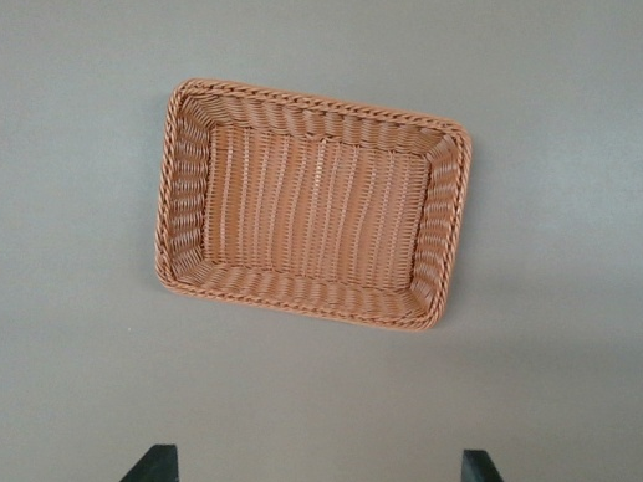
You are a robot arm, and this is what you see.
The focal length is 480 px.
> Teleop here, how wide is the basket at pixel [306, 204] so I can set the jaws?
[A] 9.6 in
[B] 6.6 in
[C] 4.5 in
[A]
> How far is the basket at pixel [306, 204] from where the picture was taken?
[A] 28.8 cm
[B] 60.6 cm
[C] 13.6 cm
[B]
